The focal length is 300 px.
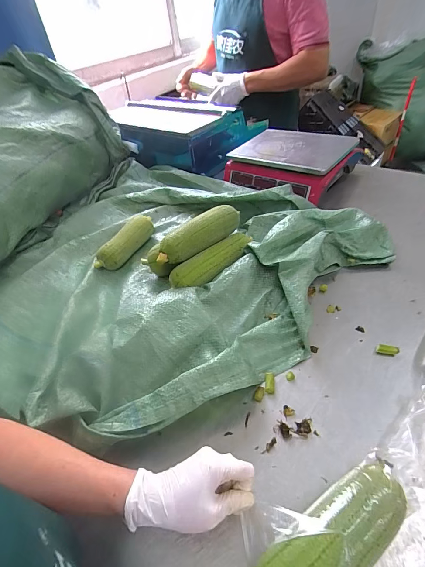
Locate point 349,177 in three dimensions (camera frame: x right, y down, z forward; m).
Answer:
(0.410, -0.317, 0.899)

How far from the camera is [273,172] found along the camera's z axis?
2.583 feet

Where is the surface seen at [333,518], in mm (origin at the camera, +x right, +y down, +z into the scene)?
(115, 224, 286)

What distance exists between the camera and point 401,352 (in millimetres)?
463

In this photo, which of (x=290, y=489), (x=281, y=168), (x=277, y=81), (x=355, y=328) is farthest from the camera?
(x=277, y=81)

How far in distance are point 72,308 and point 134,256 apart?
0.700ft

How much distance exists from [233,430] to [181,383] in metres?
0.101

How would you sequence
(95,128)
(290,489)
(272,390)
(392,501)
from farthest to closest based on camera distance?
1. (95,128)
2. (272,390)
3. (290,489)
4. (392,501)

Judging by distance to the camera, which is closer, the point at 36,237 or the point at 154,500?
the point at 154,500

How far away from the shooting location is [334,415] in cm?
41.2

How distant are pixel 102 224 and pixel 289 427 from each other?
2.344 ft

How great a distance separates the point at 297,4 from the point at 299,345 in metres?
1.105

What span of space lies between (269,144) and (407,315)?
620mm

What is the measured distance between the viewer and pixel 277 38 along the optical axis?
1.018 metres

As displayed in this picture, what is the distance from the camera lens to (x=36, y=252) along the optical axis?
76.1 centimetres

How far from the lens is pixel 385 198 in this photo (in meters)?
0.780

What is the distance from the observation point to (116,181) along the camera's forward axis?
3.219ft

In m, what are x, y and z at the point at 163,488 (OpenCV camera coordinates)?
(-0.049, 0.209, 0.308)

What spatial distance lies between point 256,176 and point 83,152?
50.5 cm

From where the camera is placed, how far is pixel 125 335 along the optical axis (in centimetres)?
47.6

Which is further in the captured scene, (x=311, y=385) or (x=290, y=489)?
(x=311, y=385)

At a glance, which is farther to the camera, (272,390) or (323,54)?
(323,54)

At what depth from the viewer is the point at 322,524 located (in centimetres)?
28.5
